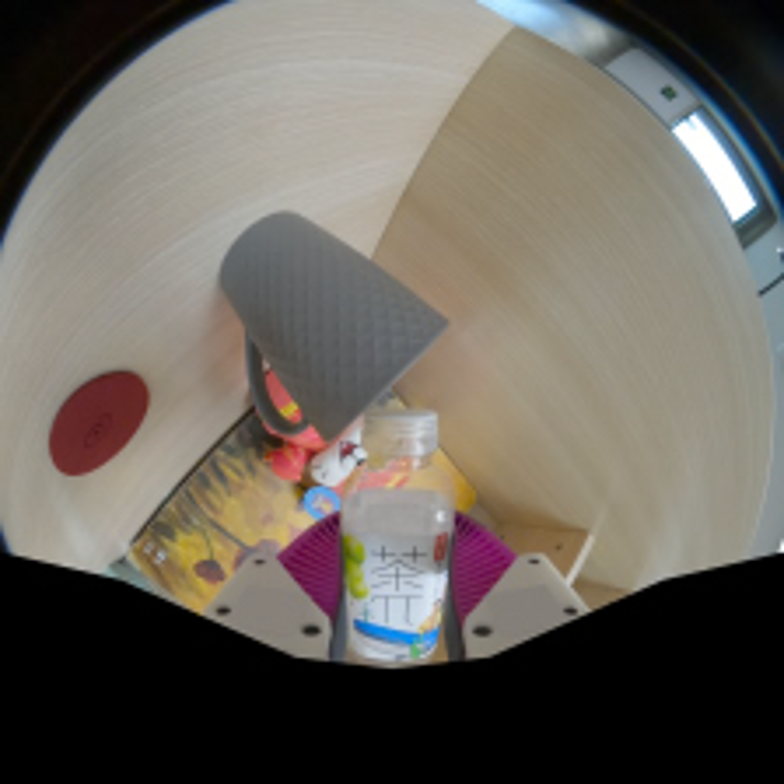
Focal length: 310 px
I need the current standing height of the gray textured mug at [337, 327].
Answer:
0.104 meters.
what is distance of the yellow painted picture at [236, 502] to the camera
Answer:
0.357 meters.
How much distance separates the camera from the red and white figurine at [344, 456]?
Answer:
0.330 meters.
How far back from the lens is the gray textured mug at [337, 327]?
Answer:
0.119 meters.
